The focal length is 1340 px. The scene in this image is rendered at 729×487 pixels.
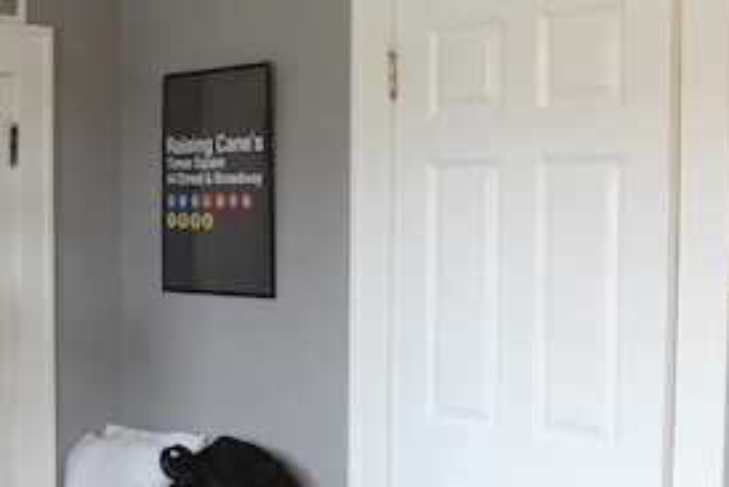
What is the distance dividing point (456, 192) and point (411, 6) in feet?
1.51

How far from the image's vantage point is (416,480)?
10.5 feet

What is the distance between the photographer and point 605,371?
287 centimetres

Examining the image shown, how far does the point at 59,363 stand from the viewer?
12.4 feet

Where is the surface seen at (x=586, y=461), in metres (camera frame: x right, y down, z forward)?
(0.47, 0.46, 2.91)

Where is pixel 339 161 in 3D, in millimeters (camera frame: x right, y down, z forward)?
(-65, -205, 3367)

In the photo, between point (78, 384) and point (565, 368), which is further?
point (78, 384)

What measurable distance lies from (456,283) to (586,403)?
1.35 ft

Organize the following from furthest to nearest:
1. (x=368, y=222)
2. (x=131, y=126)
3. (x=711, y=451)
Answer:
(x=131, y=126), (x=368, y=222), (x=711, y=451)

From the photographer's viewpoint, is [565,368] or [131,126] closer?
[565,368]

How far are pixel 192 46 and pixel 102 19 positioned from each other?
335 millimetres

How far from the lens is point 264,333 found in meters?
3.54

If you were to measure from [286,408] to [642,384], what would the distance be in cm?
103

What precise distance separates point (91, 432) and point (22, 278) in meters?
0.51

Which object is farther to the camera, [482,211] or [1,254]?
[1,254]

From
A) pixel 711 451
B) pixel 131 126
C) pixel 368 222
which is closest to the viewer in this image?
pixel 711 451

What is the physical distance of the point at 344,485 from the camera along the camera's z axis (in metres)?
3.36

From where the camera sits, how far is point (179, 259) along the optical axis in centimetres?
374

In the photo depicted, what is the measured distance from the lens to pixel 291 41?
3476mm

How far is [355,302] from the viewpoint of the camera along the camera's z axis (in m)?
3.30

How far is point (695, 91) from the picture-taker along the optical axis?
2.74 metres

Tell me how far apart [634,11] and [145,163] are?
5.17ft

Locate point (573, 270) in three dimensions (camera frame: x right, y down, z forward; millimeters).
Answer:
(436, 58, 2914)
